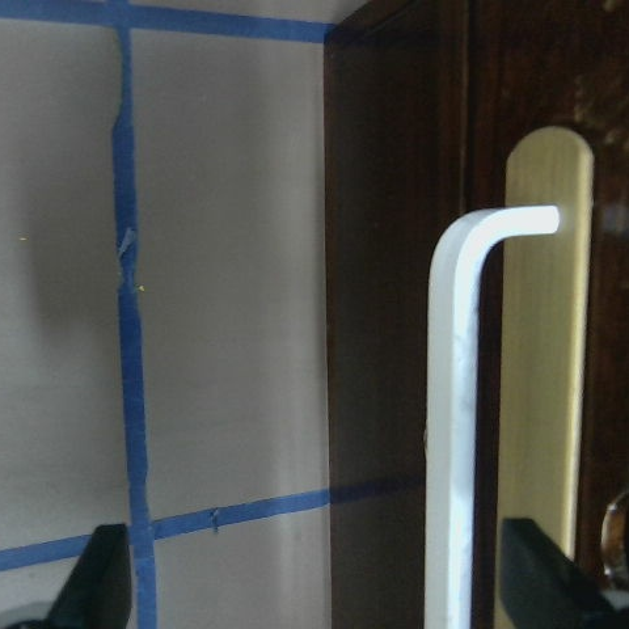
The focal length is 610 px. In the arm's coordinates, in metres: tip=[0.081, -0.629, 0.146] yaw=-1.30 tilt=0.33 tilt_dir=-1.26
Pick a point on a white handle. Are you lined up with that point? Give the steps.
White handle: pixel (473, 235)
Where the gripper would land: (192, 404)
Offset right in the image ≈ 0.044 m
Offset up in the image ≈ 0.078 m
Image right, in the arm's axes = (cos(yaw), sin(yaw)) = (cos(-1.30), sin(-1.30)) = (0.267, -0.964)
Image up, in the arm's axes = (-sin(yaw), cos(yaw)) = (0.964, 0.267)
Move = offset right × image right + offset up × image up = 0.044 × (0.267, -0.964) + 0.078 × (0.964, 0.267) = (0.087, -0.022) m
Goal = tip + move = (0.081, -0.629) + (0.087, -0.022) = (0.168, -0.651) m
Length of the move = √(0.087² + (-0.022)²) = 0.090 m
Lined up (within 0.02 m)? 0.090 ≥ 0.02, so no
